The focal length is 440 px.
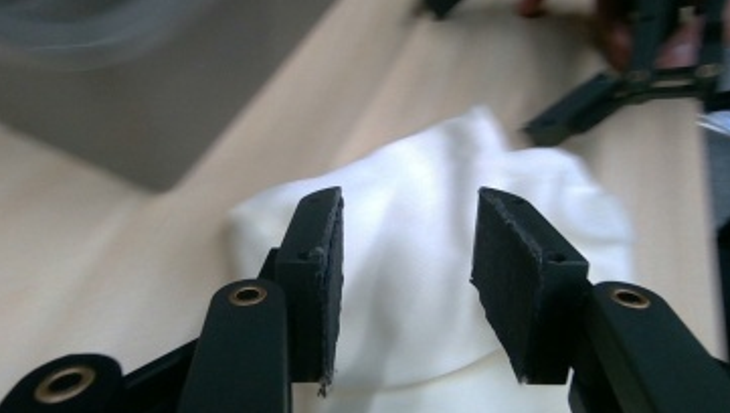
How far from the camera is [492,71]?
0.226m

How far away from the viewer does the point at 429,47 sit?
23.0cm

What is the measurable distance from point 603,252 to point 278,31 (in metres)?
0.150

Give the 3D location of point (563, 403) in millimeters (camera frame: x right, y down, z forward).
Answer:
(67, 66, 148)

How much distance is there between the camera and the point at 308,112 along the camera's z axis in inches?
7.74

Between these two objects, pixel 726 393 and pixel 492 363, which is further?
pixel 492 363

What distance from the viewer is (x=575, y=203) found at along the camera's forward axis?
0.471ft

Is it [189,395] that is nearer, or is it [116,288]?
[189,395]

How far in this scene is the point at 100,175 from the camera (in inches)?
6.60

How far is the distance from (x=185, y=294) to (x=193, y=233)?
0.023m

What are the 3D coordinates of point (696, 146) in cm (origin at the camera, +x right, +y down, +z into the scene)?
(16.8, -3.0, 21.8)

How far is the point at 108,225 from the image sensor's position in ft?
0.520

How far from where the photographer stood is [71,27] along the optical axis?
0.314ft

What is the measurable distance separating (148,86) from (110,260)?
67 millimetres

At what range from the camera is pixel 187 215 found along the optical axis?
16.4 centimetres

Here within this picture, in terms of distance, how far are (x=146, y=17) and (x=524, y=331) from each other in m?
0.106

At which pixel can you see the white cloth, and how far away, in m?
[419,256], 0.133 m

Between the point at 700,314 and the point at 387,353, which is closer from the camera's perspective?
the point at 387,353
